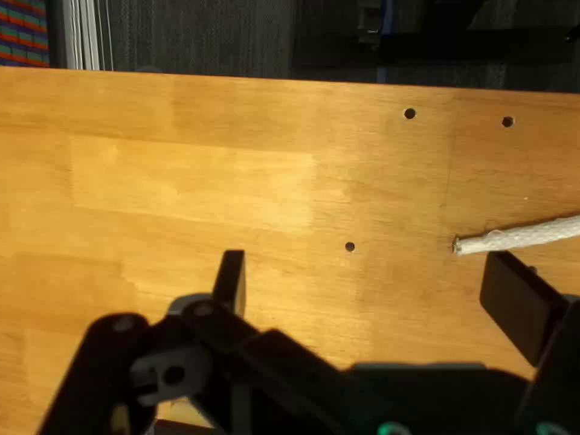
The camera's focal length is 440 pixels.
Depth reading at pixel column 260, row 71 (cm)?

About 116.4 centimeters

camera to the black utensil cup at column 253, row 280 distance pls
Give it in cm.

Black utensil cup not found

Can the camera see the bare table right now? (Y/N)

Y

